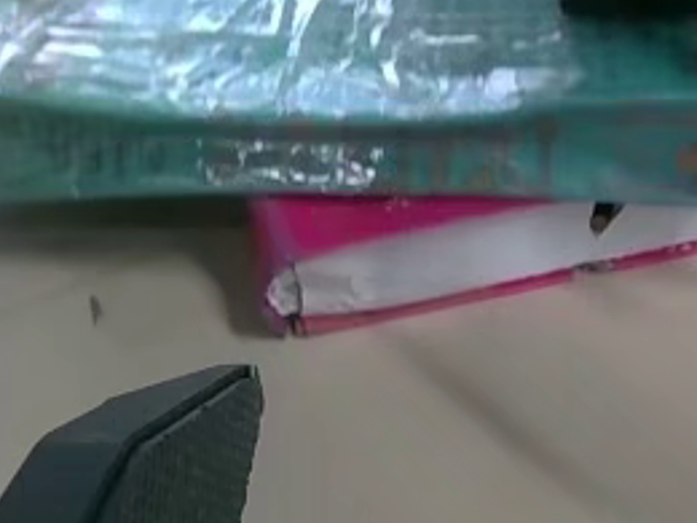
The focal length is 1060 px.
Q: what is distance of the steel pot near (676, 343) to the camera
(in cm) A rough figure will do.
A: I don't see the steel pot anywhere in the frame.
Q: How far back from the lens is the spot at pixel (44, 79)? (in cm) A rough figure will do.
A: approx. 26 cm
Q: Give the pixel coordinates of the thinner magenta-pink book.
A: (526, 237)
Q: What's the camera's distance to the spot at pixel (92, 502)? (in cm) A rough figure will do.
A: approx. 7 cm
